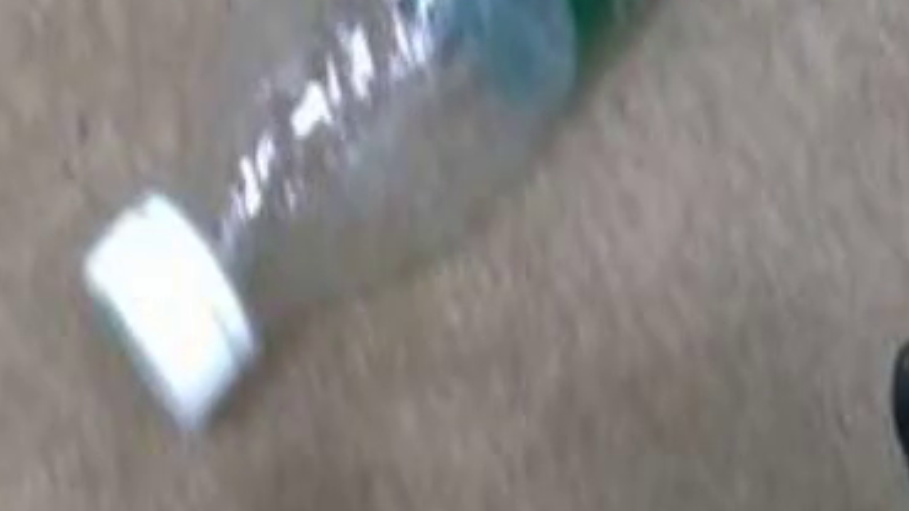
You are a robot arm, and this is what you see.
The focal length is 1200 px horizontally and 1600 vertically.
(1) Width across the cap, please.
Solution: Probably around 2.1 centimetres.
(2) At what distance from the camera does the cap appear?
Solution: The depth is 21.7 centimetres.
